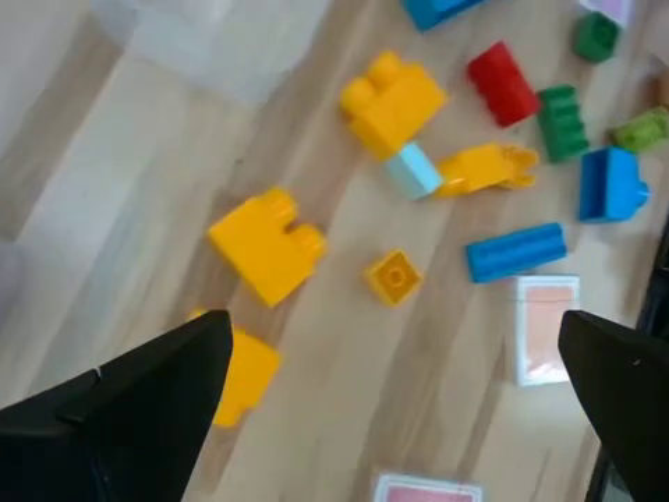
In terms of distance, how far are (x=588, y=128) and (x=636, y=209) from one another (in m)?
0.089

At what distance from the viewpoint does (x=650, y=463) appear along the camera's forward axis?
0.247ft

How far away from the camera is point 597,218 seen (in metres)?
0.392

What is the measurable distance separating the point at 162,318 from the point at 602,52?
0.439 metres

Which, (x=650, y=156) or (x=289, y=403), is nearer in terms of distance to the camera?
(x=289, y=403)

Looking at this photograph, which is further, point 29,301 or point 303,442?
point 303,442

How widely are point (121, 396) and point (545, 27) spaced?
46.7 centimetres

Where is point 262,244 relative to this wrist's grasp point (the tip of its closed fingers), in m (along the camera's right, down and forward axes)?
(-0.062, -0.024, 0.183)

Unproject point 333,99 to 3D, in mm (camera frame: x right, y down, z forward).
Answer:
(0, -115, 343)

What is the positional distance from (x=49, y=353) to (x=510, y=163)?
0.349m

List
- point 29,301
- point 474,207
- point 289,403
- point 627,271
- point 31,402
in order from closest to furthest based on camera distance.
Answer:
point 31,402 → point 29,301 → point 289,403 → point 474,207 → point 627,271

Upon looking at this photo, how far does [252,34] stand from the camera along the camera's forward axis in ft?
1.074

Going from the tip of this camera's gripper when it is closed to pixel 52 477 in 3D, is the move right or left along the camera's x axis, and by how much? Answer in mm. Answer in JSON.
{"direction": "left", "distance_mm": 49}

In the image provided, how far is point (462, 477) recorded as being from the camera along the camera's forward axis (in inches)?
14.24

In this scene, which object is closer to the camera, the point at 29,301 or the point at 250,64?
the point at 29,301

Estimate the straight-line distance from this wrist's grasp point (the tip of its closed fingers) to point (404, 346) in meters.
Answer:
0.252

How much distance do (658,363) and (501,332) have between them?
322 millimetres

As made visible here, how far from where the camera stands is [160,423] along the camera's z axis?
0.077 metres

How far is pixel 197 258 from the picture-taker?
310 mm

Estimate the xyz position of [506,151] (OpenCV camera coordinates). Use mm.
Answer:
(140, -81, 358)

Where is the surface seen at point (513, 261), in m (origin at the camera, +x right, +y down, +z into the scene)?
(0.151, 0.009, 0.372)

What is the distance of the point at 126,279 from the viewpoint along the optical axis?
0.297 m

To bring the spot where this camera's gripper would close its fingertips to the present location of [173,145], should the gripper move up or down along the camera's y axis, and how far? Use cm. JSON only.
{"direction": "up", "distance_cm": 9.1}

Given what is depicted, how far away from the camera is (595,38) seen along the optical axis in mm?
405

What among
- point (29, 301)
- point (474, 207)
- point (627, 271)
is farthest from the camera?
point (627, 271)

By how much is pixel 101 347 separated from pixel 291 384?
0.126 m

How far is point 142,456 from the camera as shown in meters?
0.072
